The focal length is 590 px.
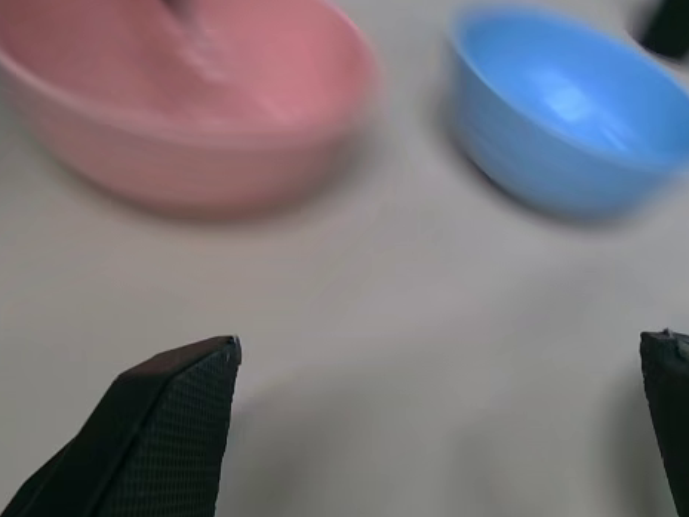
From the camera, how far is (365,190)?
0.843 ft

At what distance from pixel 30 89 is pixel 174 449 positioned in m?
0.15

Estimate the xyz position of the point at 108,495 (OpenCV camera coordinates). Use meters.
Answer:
(-0.024, 0.024, 0.059)

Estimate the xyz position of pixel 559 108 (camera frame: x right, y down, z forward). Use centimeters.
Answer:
(12.4, -8.6, 33.1)

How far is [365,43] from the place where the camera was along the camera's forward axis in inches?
9.66

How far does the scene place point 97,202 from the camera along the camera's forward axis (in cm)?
21.6

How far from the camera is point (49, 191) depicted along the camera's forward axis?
21.4 centimetres

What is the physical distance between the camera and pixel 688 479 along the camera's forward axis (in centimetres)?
7.8

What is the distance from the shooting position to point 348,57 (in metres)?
0.25

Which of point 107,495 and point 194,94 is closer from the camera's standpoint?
point 107,495

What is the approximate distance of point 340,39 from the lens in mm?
258

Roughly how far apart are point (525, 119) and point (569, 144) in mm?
22

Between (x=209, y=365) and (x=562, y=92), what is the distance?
30.4 centimetres

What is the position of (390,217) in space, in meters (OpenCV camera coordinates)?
(0.020, -0.017, 0.250)

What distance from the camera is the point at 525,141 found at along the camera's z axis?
0.817 feet

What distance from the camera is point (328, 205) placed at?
244mm

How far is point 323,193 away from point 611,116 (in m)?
0.18

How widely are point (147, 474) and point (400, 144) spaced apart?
239 millimetres
